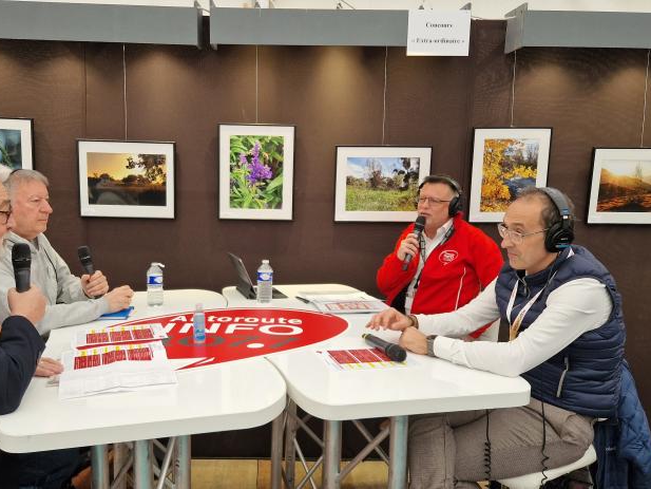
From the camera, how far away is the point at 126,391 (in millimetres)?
1455

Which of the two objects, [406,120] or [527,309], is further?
[406,120]

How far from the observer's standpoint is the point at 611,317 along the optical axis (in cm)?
193

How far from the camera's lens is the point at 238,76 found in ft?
11.5

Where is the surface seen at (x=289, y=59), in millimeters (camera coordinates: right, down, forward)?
(-277, -1394, 3562)

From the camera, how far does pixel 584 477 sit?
6.67ft

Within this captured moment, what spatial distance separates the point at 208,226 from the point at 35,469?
6.66 feet

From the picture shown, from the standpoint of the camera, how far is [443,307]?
3.01 m

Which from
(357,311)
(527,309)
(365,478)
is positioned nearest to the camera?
(527,309)

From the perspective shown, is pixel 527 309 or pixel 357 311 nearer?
pixel 527 309

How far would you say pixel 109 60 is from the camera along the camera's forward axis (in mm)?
3396

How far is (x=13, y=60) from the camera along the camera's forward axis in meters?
3.30

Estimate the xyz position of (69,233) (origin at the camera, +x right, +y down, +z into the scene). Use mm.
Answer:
(-1962, -81, 3459)

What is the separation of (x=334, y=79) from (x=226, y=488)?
2.99 metres

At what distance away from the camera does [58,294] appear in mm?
2714

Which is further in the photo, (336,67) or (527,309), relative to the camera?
(336,67)

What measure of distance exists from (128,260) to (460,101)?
9.29 ft

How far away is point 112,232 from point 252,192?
1.12m

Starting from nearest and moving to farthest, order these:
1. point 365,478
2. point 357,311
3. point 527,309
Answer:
point 527,309
point 357,311
point 365,478

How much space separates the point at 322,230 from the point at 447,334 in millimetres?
1568

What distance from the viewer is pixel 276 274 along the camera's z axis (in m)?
3.69

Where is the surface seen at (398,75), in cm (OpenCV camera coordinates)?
(54, -128, 366)

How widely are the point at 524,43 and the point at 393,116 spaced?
3.26 feet
